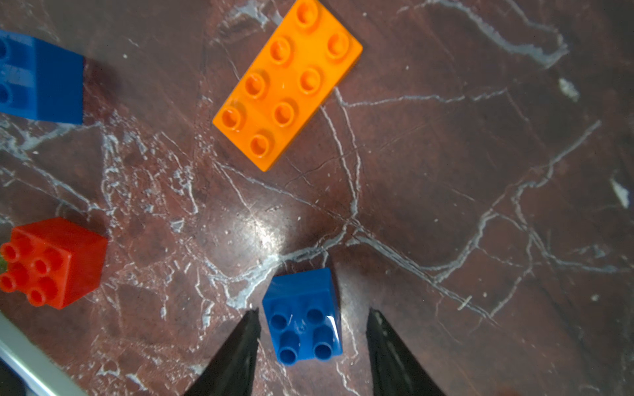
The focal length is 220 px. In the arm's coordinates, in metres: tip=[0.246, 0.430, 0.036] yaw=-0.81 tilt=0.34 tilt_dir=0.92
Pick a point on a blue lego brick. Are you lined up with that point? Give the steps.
Blue lego brick: at (300, 306)
Where the gripper would land: (313, 318)
Gap right in the image ≈ -0.006 m
Gap up in the image ≈ 0.004 m
Image right, in the arm's axes = (cos(yaw), sin(yaw)) = (cos(-0.81), sin(-0.81)) = (0.689, -0.724)
Image up, in the arm's axes = (-sin(yaw), cos(yaw)) = (0.724, 0.689)
Move = gap right × image right + gap up × image up = -0.006 × (0.689, -0.724) + 0.004 × (0.724, 0.689) = (-0.001, 0.007) m
Goal = tip + move = (0.246, 0.430) + (-0.001, 0.007) = (0.245, 0.437) m
Length of the move = √((-0.001)² + 0.007²) = 0.007 m
Lined up (within 0.02 m)? 0.007 < 0.02, so yes
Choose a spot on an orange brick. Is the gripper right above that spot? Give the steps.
Orange brick: at (311, 51)
Where the gripper would land: (313, 318)
Gap right in the image ≈ -0.003 m
Gap up in the image ≈ 0.105 m
Image right, in the arm's axes = (cos(yaw), sin(yaw)) = (cos(-0.81), sin(-0.81)) = (0.689, -0.724)
Image up, in the arm's axes = (-sin(yaw), cos(yaw)) = (0.724, 0.689)
Move = gap right × image right + gap up × image up = -0.003 × (0.689, -0.724) + 0.105 × (0.724, 0.689) = (0.074, 0.075) m
Goal = tip + move = (0.246, 0.430) + (0.074, 0.075) = (0.320, 0.505) m
Length of the move = √(0.074² + 0.075²) = 0.105 m
Lined up (within 0.02 m)? 0.105 ≥ 0.02, so no
